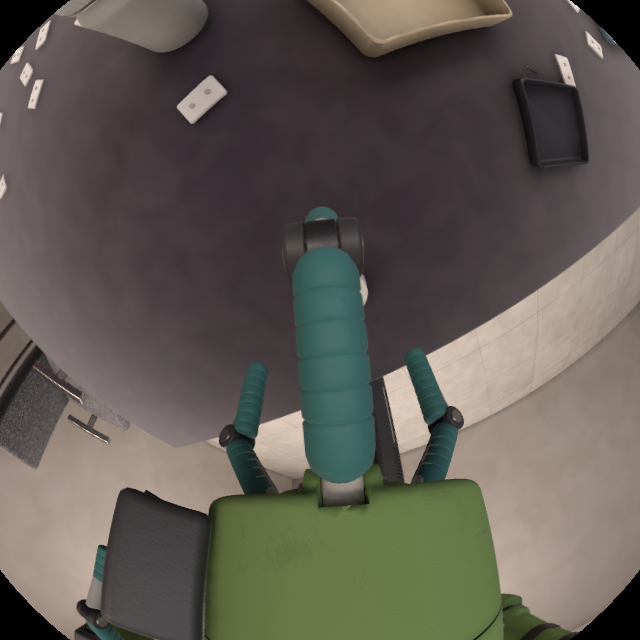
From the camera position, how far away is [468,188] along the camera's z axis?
0.147m

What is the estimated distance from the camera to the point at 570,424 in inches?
50.37

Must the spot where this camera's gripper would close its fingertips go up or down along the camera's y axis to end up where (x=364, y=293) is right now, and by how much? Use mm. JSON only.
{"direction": "up", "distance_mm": 25}

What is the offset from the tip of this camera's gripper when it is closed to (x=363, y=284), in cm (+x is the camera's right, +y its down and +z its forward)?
(2.7, -3.1, 5.5)

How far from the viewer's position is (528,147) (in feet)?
0.368

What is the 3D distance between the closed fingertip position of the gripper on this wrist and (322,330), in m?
0.092

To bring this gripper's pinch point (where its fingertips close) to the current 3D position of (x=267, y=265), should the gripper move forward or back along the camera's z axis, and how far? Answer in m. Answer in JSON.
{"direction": "forward", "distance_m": 0.059}

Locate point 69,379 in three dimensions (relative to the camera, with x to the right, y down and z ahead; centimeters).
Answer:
(-112.9, 26.8, 66.3)

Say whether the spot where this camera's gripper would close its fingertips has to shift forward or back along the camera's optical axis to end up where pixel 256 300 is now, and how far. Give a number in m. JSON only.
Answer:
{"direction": "forward", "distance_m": 0.079}

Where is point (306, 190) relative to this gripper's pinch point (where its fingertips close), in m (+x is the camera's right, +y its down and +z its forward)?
(-0.016, -0.094, 0.022)

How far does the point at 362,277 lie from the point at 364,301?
0.070ft

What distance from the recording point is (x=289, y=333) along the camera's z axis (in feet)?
0.776

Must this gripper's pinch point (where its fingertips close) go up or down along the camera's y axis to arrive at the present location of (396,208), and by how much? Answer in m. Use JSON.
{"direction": "up", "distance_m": 0.086}

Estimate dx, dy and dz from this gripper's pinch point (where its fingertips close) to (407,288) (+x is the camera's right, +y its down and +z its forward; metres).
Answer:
(0.070, -0.031, 0.073)

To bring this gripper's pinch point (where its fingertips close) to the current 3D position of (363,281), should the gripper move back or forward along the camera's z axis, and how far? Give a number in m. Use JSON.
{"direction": "forward", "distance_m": 0.053}

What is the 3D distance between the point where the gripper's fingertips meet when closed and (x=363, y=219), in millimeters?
89

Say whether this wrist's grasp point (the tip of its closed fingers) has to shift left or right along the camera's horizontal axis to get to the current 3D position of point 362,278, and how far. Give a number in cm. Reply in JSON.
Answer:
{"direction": "right", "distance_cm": 2.6}

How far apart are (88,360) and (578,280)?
229.0cm

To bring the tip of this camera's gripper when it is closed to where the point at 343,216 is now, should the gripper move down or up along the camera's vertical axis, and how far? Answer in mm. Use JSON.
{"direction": "up", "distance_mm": 79}
